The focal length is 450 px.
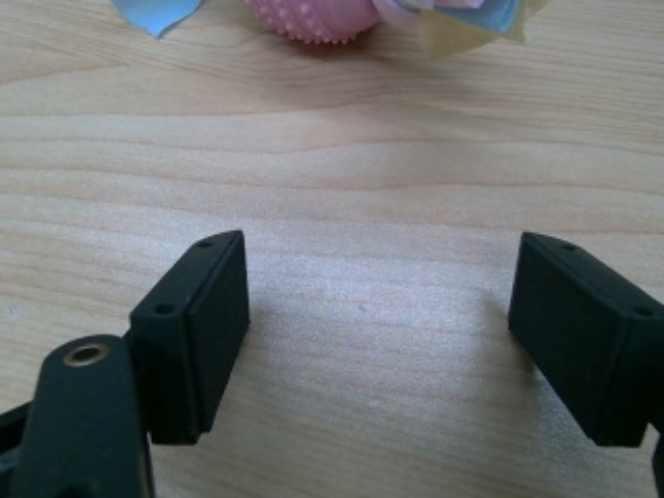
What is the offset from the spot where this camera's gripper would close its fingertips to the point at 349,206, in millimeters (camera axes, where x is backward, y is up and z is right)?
(-9, 18, -7)

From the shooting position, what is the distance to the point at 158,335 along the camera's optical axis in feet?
0.21

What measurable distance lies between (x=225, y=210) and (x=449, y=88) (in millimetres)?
80

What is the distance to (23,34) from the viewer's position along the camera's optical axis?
0.521ft

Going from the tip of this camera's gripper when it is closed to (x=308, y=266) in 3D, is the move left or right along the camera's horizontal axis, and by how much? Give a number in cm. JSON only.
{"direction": "left", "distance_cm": 1.8}

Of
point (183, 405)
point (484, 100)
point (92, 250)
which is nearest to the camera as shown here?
point (183, 405)

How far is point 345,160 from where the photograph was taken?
12.9cm

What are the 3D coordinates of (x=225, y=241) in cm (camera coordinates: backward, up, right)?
(-8.6, 0.1, -2.0)

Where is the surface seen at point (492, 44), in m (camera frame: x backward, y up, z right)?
(-0.152, 0.070, 0.055)

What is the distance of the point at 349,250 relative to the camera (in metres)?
0.12

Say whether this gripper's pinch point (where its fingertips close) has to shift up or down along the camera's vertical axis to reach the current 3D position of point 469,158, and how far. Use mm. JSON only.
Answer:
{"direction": "up", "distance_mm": 32}

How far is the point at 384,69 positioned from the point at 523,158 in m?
0.05

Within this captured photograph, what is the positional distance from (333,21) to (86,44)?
8.8cm

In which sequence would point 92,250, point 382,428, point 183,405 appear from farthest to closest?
point 92,250
point 382,428
point 183,405

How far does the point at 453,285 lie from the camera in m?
0.11

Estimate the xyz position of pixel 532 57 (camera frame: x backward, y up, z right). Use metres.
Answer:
(-0.149, 0.065, 0.068)

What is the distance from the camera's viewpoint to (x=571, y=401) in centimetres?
7.3

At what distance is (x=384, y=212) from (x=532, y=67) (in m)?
0.08

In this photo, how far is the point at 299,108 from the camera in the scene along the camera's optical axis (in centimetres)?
13.9

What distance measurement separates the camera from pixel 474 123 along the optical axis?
5.31 inches

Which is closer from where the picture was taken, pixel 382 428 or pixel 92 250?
pixel 382 428

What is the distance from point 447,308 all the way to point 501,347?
1.5cm

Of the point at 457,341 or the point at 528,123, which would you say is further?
the point at 528,123

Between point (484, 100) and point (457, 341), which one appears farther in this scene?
point (484, 100)

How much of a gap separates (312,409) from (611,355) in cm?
5.8

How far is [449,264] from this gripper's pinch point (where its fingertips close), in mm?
18

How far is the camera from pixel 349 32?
0.14 m
